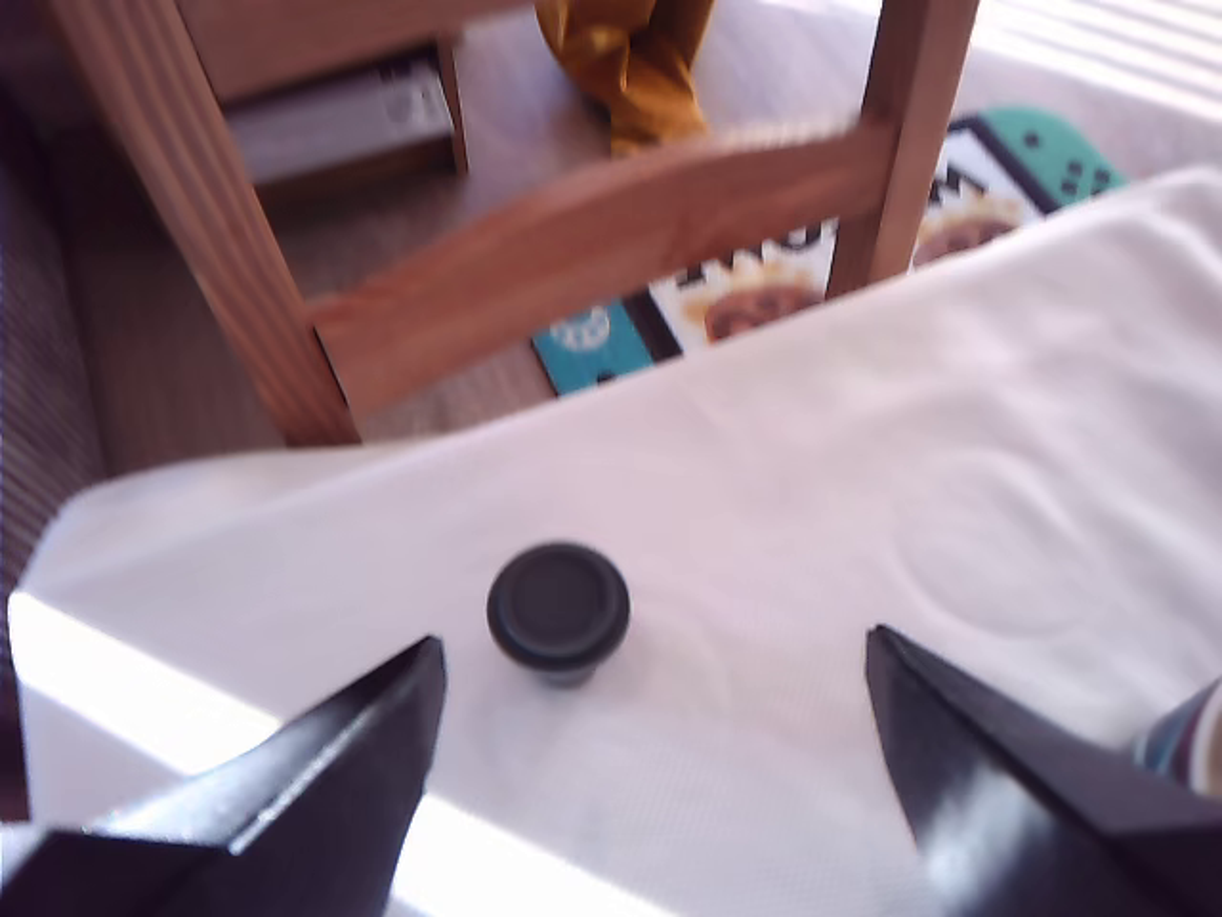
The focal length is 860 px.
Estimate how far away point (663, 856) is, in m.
0.230
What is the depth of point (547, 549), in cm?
23.9
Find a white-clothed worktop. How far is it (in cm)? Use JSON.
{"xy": [860, 478], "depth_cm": 29.4}
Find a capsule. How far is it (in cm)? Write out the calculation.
Pixel: (558, 608)
Endpoints: (510, 657), (608, 559)
Size in pixels = sqrt((608 - 510)^2 + (657 - 559)^2) = 139 px
Physical size: about 3.7 cm
Distance = focal length * physical size / size in pixels = 860 * 3.7 / 139 = 22.9 cm
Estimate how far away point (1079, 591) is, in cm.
27.3
